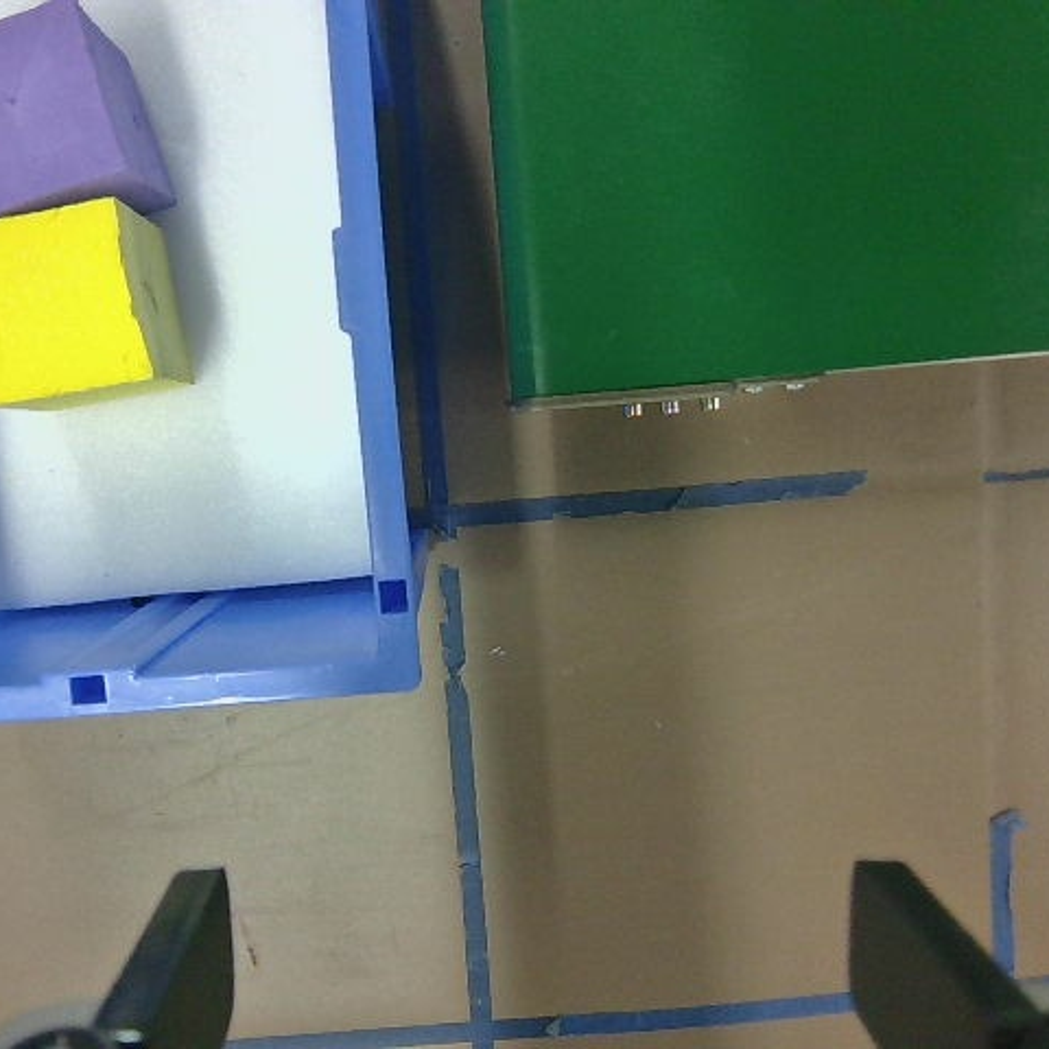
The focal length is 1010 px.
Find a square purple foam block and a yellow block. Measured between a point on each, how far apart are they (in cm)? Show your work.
Square purple foam block: at (33, 99), depth ≈ 33.7 cm
Yellow block: at (66, 285), depth ≈ 34.2 cm
Difference across the image ≈ 6.2 cm
Depth difference = 34.2 − 33.7 = 0.5 cm
Straight-line distance = √(difference across the image² + depth difference²) = √(6.2² + 0.5²) = 6.2 cm
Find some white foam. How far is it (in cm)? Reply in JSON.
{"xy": [221, 481], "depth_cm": 40.7}
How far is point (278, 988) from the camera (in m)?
0.467
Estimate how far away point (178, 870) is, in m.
0.461
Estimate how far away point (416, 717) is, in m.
0.452
